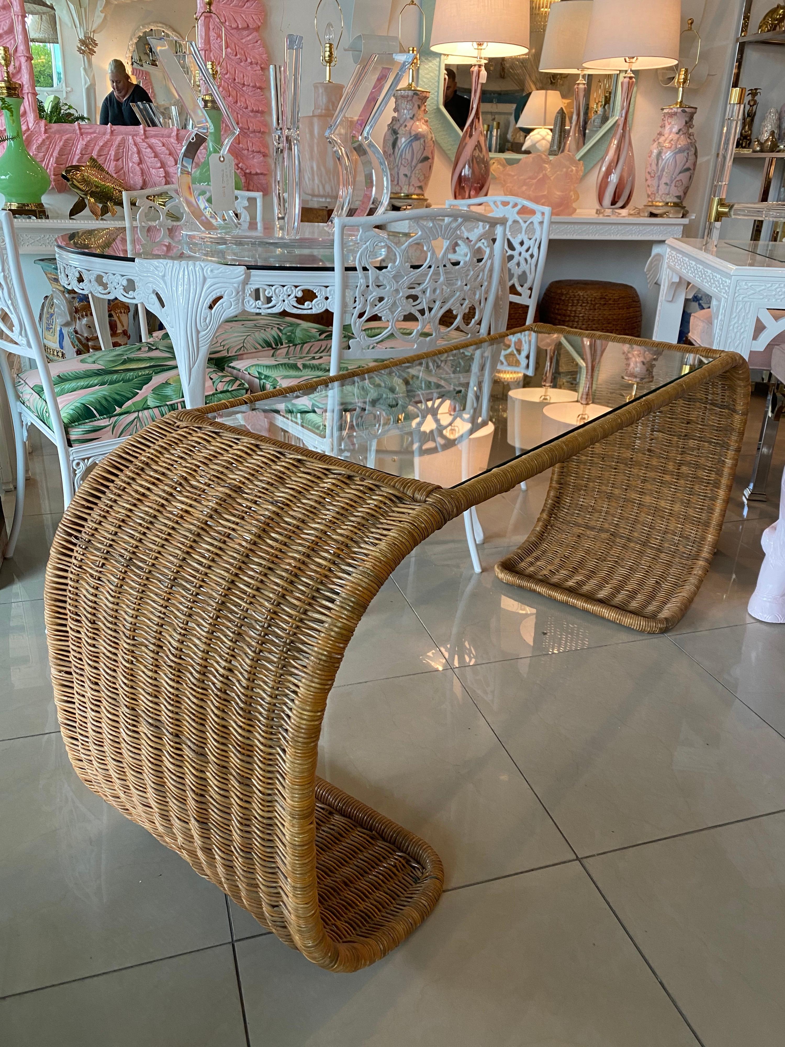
The length of the clear acrylic sculpture @ (287, 137) is about 0.45 meters.
At full length, the tropical leaf cushion @ (118, 390) measures close to 0.43 meters.
At full length, the lucite sculpture @ (360, 127) measures close to 0.40 meters.
The camera depth at the tropical leaf cushion @ (118, 390) is 2.17 meters.
